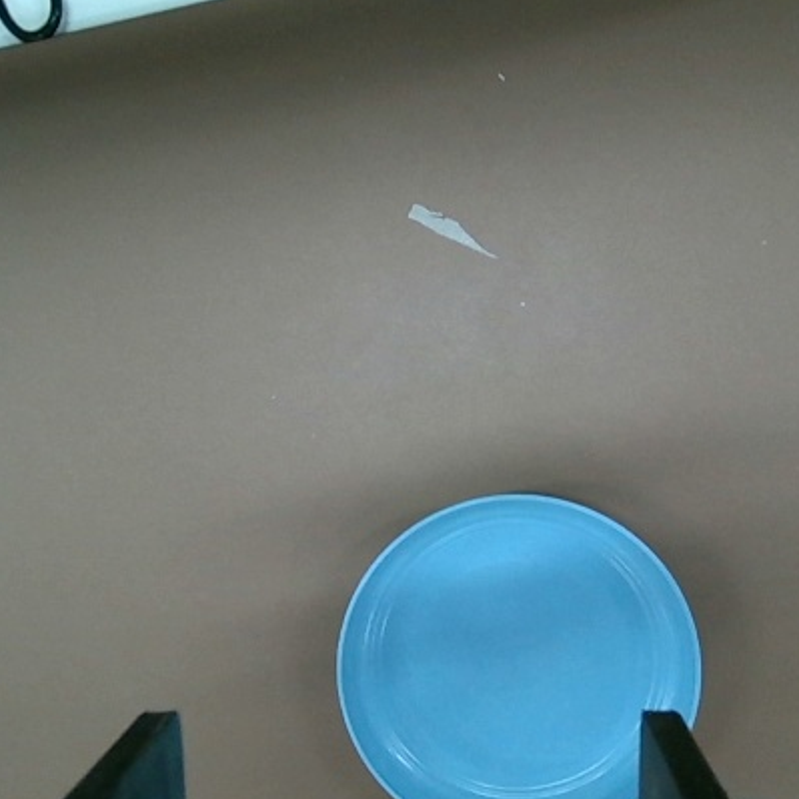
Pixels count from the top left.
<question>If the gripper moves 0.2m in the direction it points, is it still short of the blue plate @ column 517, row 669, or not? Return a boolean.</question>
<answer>true</answer>
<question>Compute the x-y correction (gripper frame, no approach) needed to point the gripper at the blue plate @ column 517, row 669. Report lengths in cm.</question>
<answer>It's 4cm right and 10cm down.</answer>
